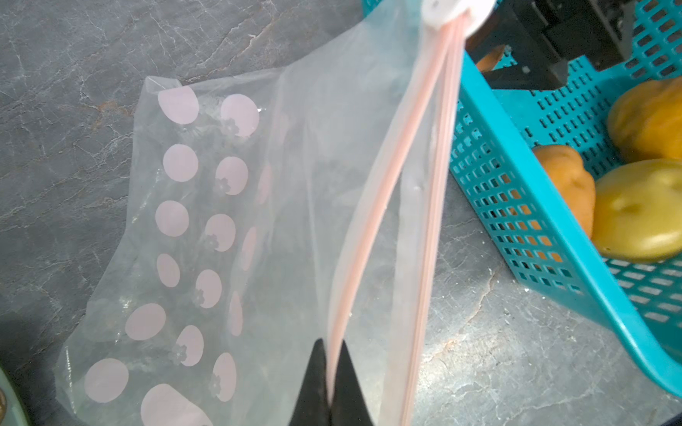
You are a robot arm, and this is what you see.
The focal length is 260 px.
Query: From this vantage point, how far off is the point at [621, 179]? (Unit: cm) No need to be exact. Number only.
Result: 20
Query: From this vantage point, how far off is the point at [180, 275]? (Unit: cm) No need to be exact. Number only.
Result: 21
Query: From this vantage point, how far off is the point at [107, 188]? (Unit: cm) No need to be exact. Number only.
Result: 21
